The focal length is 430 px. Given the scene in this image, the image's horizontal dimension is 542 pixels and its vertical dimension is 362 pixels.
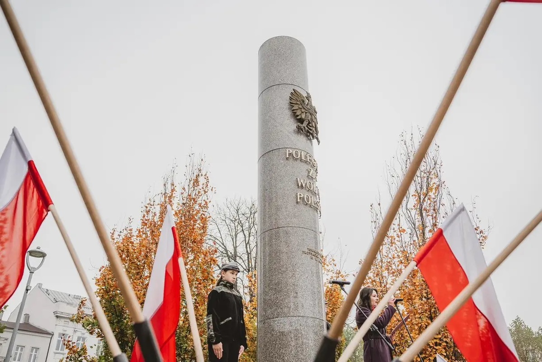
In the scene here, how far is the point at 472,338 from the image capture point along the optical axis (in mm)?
2230

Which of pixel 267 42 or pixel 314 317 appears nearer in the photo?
pixel 314 317

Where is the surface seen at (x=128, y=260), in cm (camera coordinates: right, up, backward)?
(-440, -245, -1333)

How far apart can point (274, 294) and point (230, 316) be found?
0.63 meters

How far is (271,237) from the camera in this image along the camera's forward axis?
5246mm

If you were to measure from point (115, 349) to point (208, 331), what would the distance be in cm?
345

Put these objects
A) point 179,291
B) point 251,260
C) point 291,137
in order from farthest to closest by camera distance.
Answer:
point 251,260
point 291,137
point 179,291

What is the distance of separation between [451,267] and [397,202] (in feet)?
5.58

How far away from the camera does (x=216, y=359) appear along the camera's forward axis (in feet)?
14.0

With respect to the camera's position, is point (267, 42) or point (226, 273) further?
point (267, 42)

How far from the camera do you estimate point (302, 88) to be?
6.52m

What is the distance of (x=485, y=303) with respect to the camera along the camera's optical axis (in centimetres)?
224

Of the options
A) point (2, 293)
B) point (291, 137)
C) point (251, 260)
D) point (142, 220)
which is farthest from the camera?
point (251, 260)

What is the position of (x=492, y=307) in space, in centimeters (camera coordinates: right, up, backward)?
(113, -64, -220)

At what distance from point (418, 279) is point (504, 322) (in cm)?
1175

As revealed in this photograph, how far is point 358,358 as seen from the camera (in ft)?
123

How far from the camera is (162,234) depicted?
105 inches

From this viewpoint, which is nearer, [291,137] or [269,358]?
[269,358]

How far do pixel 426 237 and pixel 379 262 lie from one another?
5.87 ft

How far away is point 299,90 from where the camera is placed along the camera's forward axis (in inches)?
253

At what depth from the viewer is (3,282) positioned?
219cm

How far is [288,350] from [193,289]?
9.16m

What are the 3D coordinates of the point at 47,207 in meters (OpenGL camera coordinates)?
(-1.09, -0.13, -2.10)
